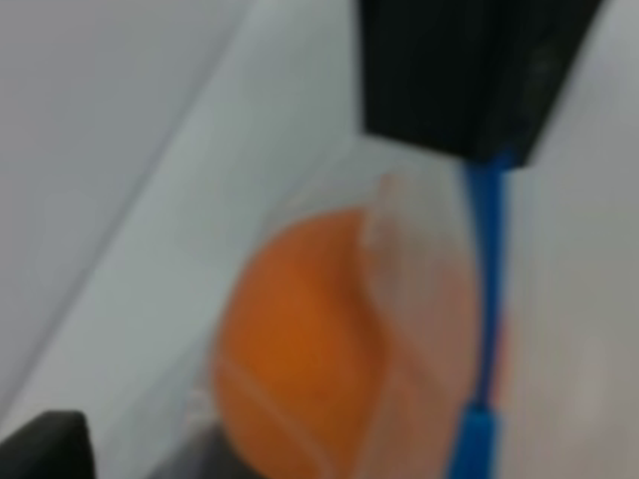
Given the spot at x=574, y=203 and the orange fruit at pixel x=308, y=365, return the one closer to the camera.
orange fruit at pixel x=308, y=365
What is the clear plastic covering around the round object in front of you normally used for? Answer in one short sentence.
It is used to hold and protect things.
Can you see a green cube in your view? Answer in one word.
No
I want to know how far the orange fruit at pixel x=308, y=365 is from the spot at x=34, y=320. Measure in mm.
279
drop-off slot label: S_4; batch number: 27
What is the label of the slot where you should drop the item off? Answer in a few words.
S_4
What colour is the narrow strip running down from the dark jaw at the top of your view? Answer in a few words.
Bright blue.
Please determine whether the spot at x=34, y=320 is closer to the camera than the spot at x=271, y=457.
no
